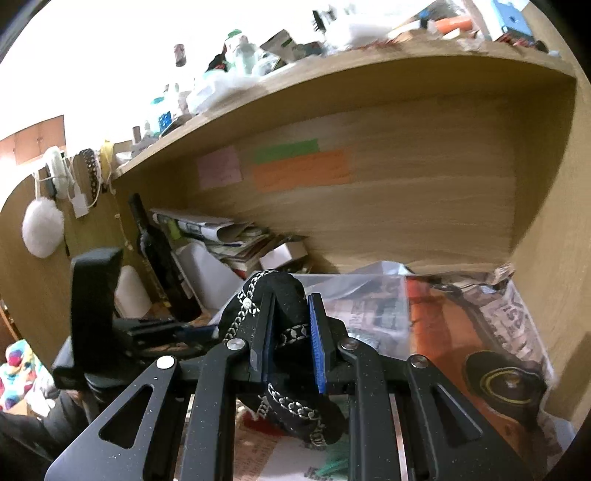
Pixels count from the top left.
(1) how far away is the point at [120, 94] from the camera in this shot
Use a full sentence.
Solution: The camera is separated from the point at [120, 94] by 51.9 cm.
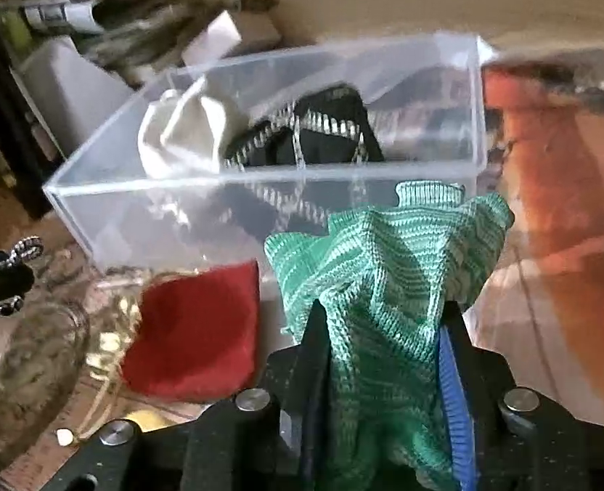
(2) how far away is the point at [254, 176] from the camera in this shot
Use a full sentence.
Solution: The camera is separated from the point at [254, 176] by 19.7 cm.
